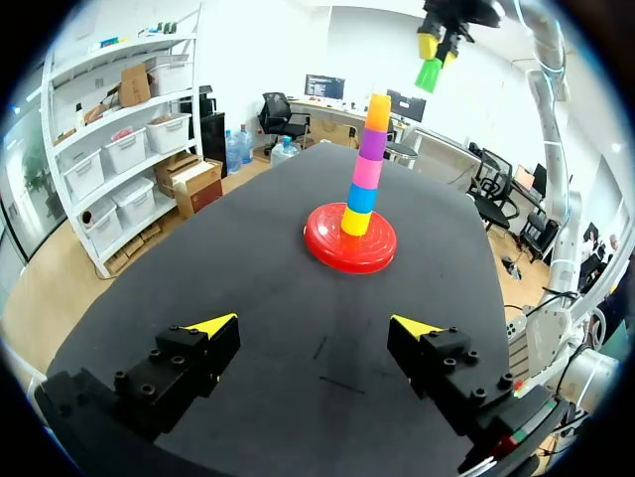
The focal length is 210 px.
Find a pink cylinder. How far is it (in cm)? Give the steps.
Pixel: (367, 173)
Opposite edges: (354, 169), (379, 176)
Size in pixels = √((379 − 354)² + (176 − 169)²) = 26 px
True size ≈ 3.9 cm
Distance from the camera = focal length × true size / size in pixels = 210 × 3.9 / 26 = 31.5 cm
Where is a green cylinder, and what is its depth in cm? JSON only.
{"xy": [429, 81], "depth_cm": 173.8}
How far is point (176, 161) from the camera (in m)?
1.297
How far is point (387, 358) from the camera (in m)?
0.228
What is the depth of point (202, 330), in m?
0.075
